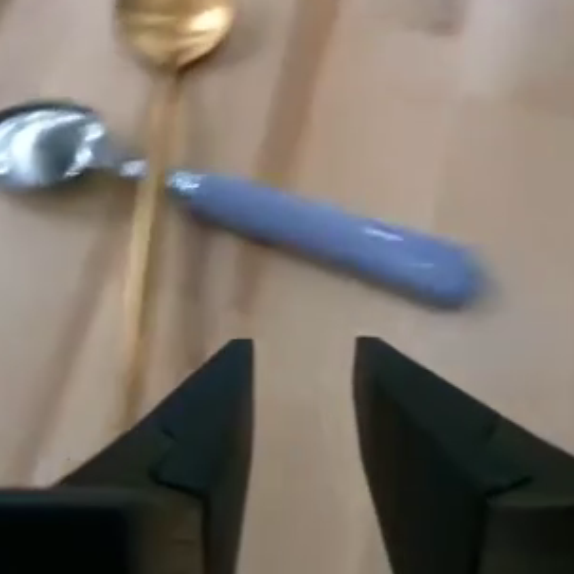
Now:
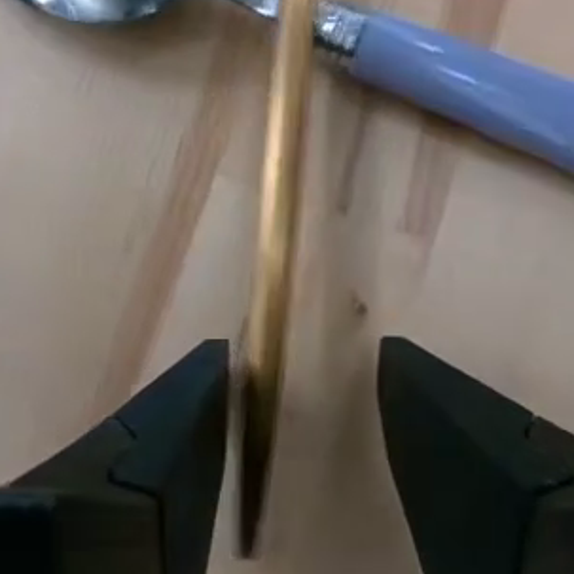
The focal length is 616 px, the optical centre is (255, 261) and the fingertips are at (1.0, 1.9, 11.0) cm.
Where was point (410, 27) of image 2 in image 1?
[226, 183]
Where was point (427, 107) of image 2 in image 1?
[243, 231]
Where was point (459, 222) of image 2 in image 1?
[270, 303]
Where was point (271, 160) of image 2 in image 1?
[133, 259]
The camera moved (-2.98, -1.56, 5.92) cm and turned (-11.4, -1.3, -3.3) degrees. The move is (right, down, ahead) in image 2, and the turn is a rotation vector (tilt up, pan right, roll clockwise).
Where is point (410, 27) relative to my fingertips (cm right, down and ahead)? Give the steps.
In image 1: (226, 183)
Lens distortion: small
Corrected for the turn = (226, 183) rotated by (11.4, 1.3, 3.3) degrees = (247, 52)
Parallax in x = 247 - 410 = -163 px
Pixels from centre = 247 - 255 = -8 px
Depth = (focal length × move right - pixels from centre × move ahead) / parallax = (616 × (-2.98) - (-8) × 5.92) / (-163) = (-1835.68 - (-47.36)) / (-163) = -1788.32 / (-163) = 11.0 cm
Right of the camera = (x - centre x) × depth / focal length = (410 - 255) × 11.0 / 616 = 2.8 cm
Down from the camera = (y - centre y) × depth / focal length = (27 - 261) × 11.0 / 616 = -4.2 cm
Offset = (right, down, depth) - fingertips = (2.8, -4.2, 11.0) - (1.0, 1.9, 11.0) = (1.8, -6.1, 0.0) cm
Would closing now pinch that exact spot? no
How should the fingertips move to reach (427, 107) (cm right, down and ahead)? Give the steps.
In image 1: (243, 231)
Lens distortion: small
Corrected for the turn = (243, 231) rotated by (11.4, 1.3, 3.3) degrees = (262, 105)
Parallax in x = 262 - 427 = -165 px
Pixels from centre = 262 - 255 = 7 px
Depth = (focal length × move right - pixels from centre × move ahead) / parallax = (616 × (-2.98) - 7 × 5.92) / (-165) = (-1835.68 - 41.44) / (-165) = -1877.12 / (-165) = 11.4 cm
Right of the camera = (x - centre x) × depth / focal length = (427 - 255) × 11.4 / 616 = 3.2 cm
Down from the camera = (y - centre y) × depth / focal length = (107 - 261) × 11.4 / 616 = -2.9 cm
Offset = (right, down, depth) - fingertips = (3.2, -2.9, 11.4) - (1.0, 1.9, 11.0) = (2.2, -4.8, 0.4) cm
Would closing now pinch that exact spot? no
